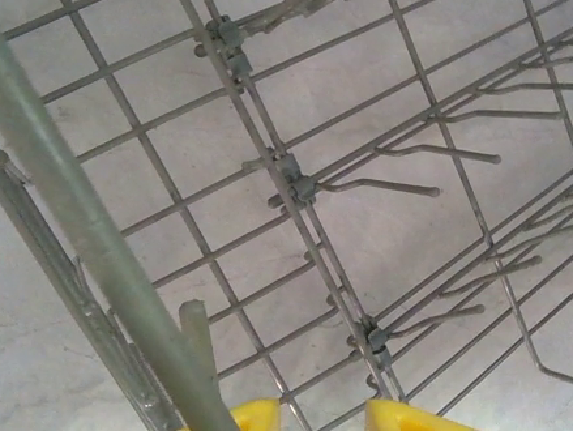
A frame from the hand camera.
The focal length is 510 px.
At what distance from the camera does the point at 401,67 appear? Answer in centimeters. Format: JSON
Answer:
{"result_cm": 35.3}
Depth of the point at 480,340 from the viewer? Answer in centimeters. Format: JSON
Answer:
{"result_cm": 38.0}
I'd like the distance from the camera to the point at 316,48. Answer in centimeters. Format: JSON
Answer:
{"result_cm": 32.8}
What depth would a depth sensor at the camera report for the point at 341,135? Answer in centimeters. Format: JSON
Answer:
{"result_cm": 33.5}
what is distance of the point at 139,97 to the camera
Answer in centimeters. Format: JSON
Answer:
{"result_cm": 28.5}
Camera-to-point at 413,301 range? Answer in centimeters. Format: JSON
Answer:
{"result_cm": 35.7}
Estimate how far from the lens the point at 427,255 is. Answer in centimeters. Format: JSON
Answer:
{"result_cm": 36.2}
